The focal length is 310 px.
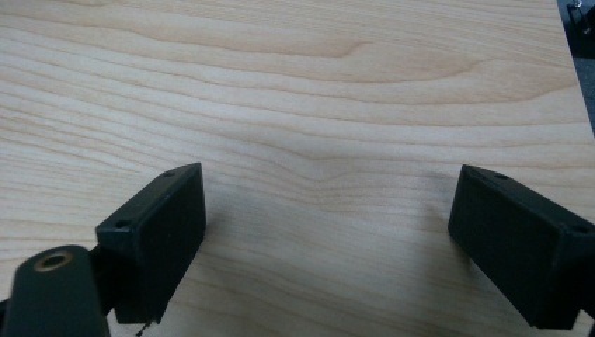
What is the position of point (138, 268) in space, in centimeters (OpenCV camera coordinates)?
(-3.1, 2.0, 6.0)

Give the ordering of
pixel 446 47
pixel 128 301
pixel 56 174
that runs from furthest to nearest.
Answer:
1. pixel 446 47
2. pixel 56 174
3. pixel 128 301

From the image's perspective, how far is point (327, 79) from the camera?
13.3 cm

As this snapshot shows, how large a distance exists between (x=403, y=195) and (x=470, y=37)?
0.093 m

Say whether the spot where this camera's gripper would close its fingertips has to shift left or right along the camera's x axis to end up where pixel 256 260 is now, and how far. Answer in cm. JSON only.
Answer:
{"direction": "left", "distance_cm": 2.2}

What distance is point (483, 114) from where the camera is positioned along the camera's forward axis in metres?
0.125

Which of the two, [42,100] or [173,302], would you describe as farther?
[42,100]

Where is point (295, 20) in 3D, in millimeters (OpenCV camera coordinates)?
(-1, -73, 150)

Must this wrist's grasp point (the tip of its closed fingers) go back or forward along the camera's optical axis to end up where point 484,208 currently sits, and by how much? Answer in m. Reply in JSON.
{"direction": "back", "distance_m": 0.035}

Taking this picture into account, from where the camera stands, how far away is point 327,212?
107 mm

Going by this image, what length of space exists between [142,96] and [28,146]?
47mm

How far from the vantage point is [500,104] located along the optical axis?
5.01 inches

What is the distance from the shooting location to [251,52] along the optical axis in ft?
0.461

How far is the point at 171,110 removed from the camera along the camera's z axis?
12.7 cm

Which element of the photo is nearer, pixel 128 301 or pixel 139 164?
pixel 128 301

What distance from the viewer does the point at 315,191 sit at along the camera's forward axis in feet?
0.362

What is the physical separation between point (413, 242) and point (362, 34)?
0.099m

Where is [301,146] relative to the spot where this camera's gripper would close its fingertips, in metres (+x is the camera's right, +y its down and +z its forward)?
(-0.007, -0.015, 0.006)

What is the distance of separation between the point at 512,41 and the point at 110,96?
18.6 cm

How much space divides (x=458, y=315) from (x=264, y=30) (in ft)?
0.460

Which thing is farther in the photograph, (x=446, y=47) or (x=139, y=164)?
(x=446, y=47)

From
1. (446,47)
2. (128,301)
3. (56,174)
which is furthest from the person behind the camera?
(446,47)

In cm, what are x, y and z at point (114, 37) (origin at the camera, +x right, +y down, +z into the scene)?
(-8.8, -6.3, 14.6)

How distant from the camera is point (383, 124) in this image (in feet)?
0.403

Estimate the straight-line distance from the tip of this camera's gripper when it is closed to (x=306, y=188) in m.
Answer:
0.006

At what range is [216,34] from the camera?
14.6 cm

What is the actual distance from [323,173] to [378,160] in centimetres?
2.1
